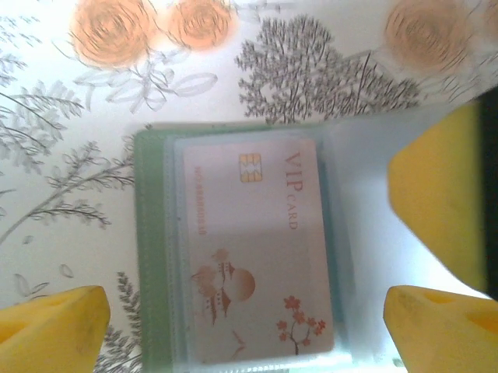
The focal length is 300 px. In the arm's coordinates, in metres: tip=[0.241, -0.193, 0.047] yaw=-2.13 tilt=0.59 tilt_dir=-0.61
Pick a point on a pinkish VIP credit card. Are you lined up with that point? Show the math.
Pinkish VIP credit card: at (257, 249)
Where the gripper would land: (254, 283)
Error right in the picture ≈ 0.001 m
Error up in the picture ≈ 0.013 m
Picture right, in the arm's axes = (cos(yaw), sin(yaw)) = (cos(-2.13), sin(-2.13)) = (-0.531, -0.848)
Picture up, in the arm's axes = (-sin(yaw), cos(yaw)) = (0.848, -0.531)
Move = error right × picture right + error up × picture up = 0.001 × (-0.531, -0.848) + 0.013 × (0.848, -0.531) = (0.010, -0.008) m
Target = tip + move = (0.241, -0.193) + (0.010, -0.008) = (0.251, -0.201) m
Length of the move = √(0.010² + (-0.008)²) = 0.013 m
Lined up (within 0.02 m)? 0.013 < 0.02, so yes
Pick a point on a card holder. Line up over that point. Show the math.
Card holder: at (149, 256)
Where the gripper would land: (254, 283)
Error right in the picture ≈ -0.045 m
Error up in the picture ≈ 0.010 m
Picture right, in the arm's axes = (cos(yaw), sin(yaw)) = (cos(-2.13), sin(-2.13)) = (-0.531, -0.848)
Picture up, in the arm's axes = (-sin(yaw), cos(yaw)) = (0.848, -0.531)
Move = error right × picture right + error up × picture up = -0.045 × (-0.531, -0.848) + 0.010 × (0.848, -0.531) = (0.032, 0.033) m
Target = tip + move = (0.241, -0.193) + (0.032, 0.033) = (0.273, -0.160) m
Length of the move = √(0.032² + 0.033²) = 0.046 m
Already lined up (within 0.02 m)? 0.046 ≥ 0.02, so no
